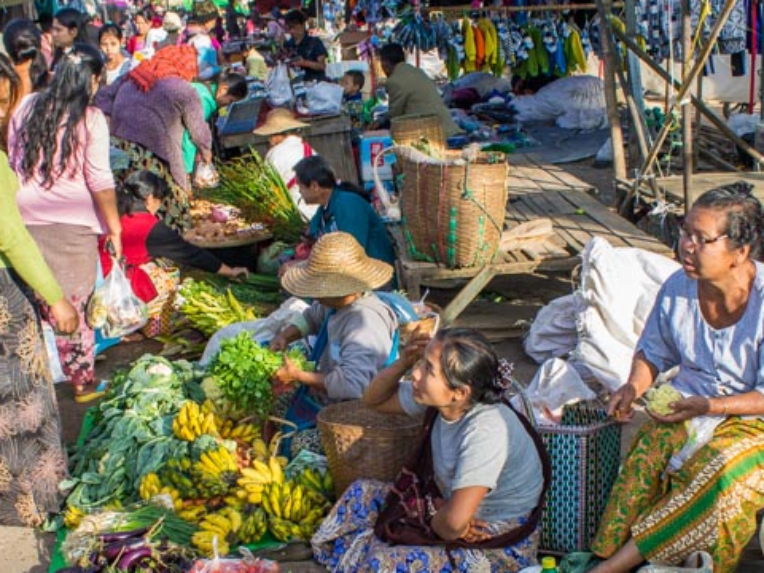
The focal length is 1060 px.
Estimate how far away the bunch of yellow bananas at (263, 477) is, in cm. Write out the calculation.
Opposite edges: (236, 480), (284, 480)
Physical span: about 20.0 cm
Apparent span = 284 - 236 = 48 px
Distance = focal length * physical span / apparent span = 1060 * 20.0 / 48 = 441.7 cm
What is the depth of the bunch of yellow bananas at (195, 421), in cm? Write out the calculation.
Opposite edges: (172, 423), (219, 422)
Physical span: about 21.6 cm
Apparent span = sqrt((219 - 172)^2 + (423 - 422)^2) = 47 px
Distance = focal length * physical span / apparent span = 1060 * 21.6 / 47 = 487.1 cm
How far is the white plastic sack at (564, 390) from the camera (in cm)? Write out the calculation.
Opposite edges: (529, 406), (580, 373)
Physical span: about 27.2 cm
Apparent span = sqrt((580 - 529)^2 + (406 - 373)^2) = 61 px
Distance = focal length * physical span / apparent span = 1060 * 27.2 / 61 = 472.7 cm
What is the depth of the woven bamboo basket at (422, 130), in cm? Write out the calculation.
Opposite edges: (390, 131), (446, 134)
Physical span: about 39.4 cm
Apparent span = sqrt((446 - 390)^2 + (134 - 131)^2) = 56 px
Distance = focal length * physical span / apparent span = 1060 * 39.4 / 56 = 745.8 cm
